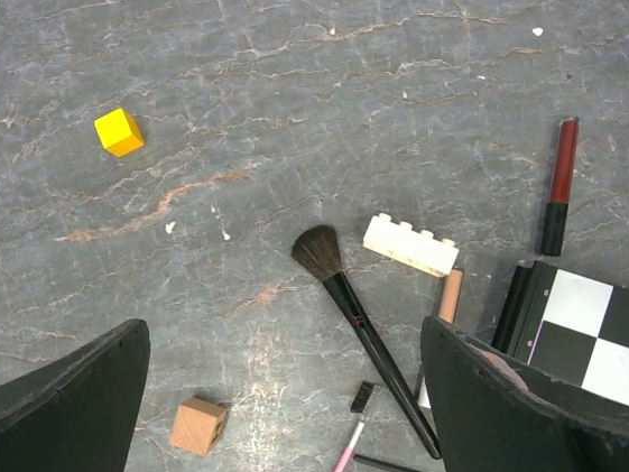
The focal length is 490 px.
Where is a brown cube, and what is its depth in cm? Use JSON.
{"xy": [200, 416], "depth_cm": 34.8}
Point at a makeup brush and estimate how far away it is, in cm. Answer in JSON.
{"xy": [315, 251], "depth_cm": 35.9}
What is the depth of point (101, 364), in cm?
11.0
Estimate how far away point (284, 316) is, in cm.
37.6
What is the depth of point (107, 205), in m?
0.40
